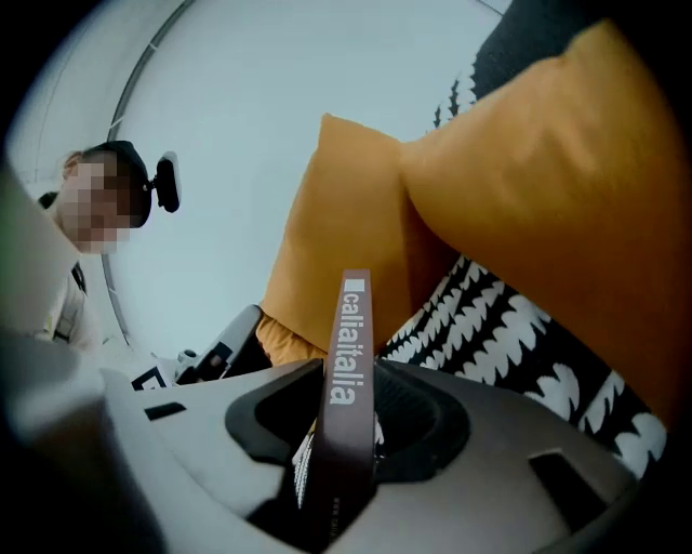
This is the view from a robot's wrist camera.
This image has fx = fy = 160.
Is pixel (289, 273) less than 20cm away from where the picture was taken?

No

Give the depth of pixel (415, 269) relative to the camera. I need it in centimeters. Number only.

27

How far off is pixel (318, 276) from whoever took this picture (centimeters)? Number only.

30

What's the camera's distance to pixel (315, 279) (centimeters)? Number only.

31

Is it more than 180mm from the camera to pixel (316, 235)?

Yes

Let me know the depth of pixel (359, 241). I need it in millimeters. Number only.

277

